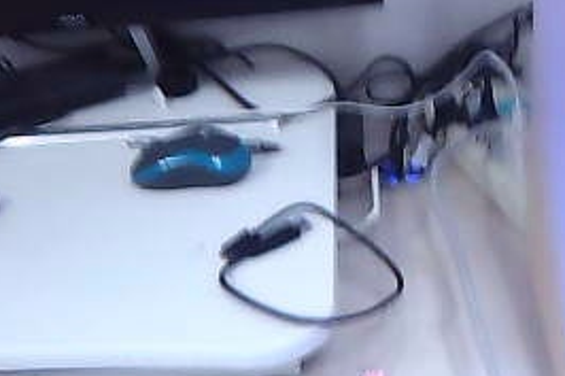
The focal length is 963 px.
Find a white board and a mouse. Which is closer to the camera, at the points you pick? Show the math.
White board: at (62, 308), depth ≈ 63.5 cm
Mouse: at (189, 160), depth ≈ 75.0 cm
Compare the depths: 63.5 < 75.0
Answer: white board
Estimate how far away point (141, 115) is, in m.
0.879
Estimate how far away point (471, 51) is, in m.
0.953
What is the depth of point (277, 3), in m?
0.832
